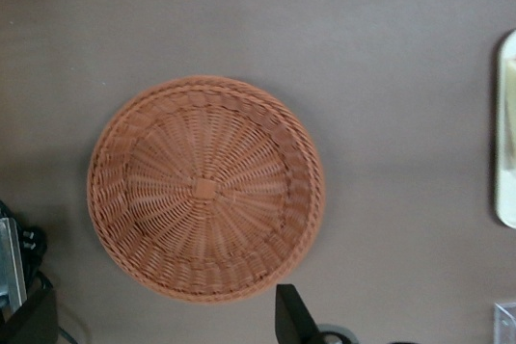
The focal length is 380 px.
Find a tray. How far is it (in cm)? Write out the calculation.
Pixel: (504, 199)
Opposite edges: (508, 35), (508, 226)
Apparent span = 226 - 35 = 191 px
Actual span ≈ 25.1 cm
Distance from the camera = focal length × actual span / apparent span = 380 × 25.1 / 191 = 49.9 cm
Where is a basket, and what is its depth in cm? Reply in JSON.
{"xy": [204, 188], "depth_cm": 49.9}
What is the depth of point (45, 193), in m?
0.523
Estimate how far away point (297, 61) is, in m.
0.473
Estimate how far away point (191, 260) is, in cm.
52.0
